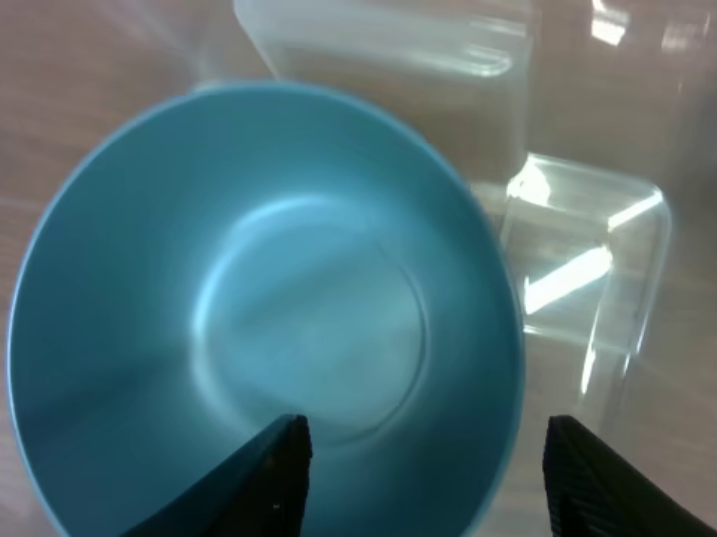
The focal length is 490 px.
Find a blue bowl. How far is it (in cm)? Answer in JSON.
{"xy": [244, 312], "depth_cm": 20.0}
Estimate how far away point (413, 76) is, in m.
0.238
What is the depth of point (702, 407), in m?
0.210
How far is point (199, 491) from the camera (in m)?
0.064
